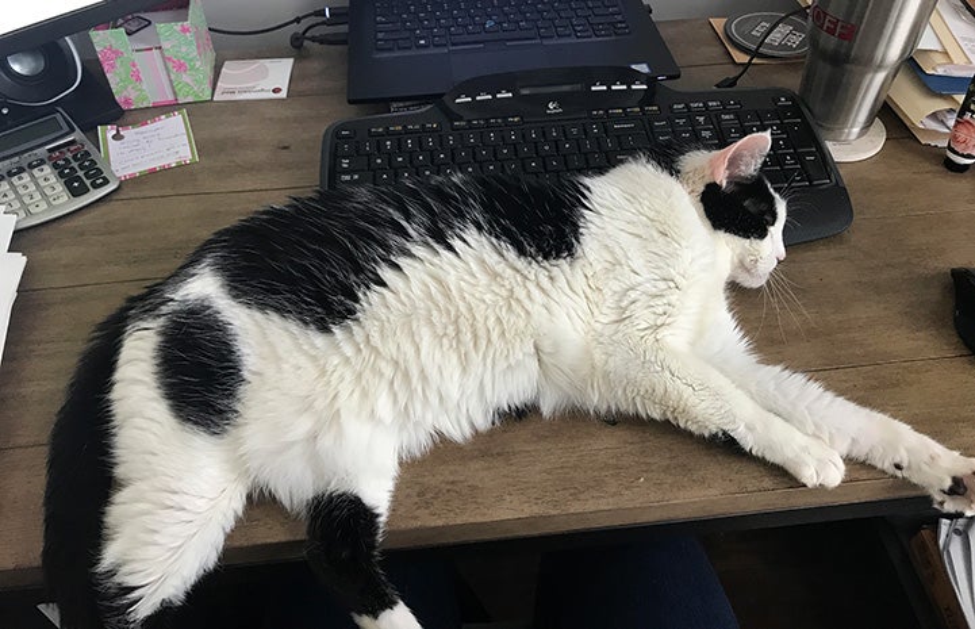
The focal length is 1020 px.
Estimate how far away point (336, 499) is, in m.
0.759
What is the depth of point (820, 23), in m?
0.924
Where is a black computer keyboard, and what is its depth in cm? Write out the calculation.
Pixel: (588, 137)
Opposite edges: (329, 129), (828, 153)
Size in pixels = sqrt((828 - 329)^2 + (153 - 129)^2) = 500 px
Real size: about 45.5 cm
Depth = focal length * real size / size in pixels = 1020 * 45.5 / 500 = 92.8 cm
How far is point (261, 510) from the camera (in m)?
0.740
